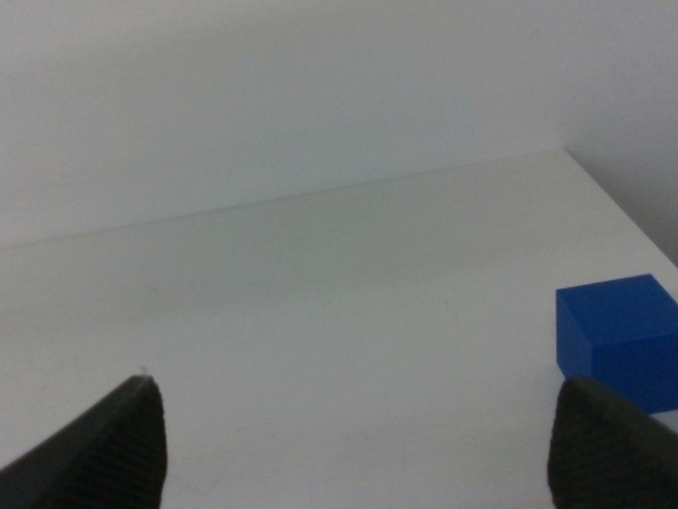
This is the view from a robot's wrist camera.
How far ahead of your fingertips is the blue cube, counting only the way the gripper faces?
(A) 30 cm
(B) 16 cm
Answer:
(B)
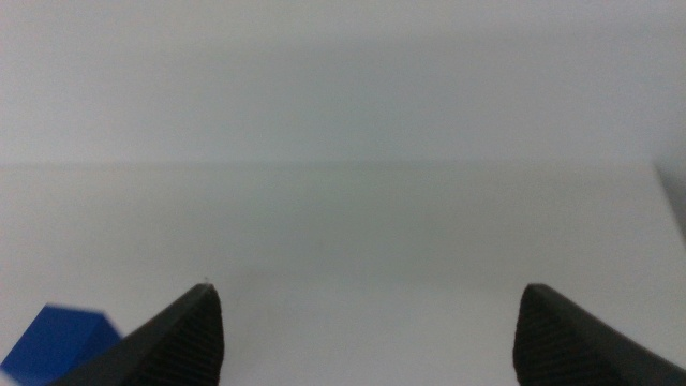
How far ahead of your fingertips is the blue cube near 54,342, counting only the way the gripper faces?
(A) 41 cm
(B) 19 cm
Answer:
(B)
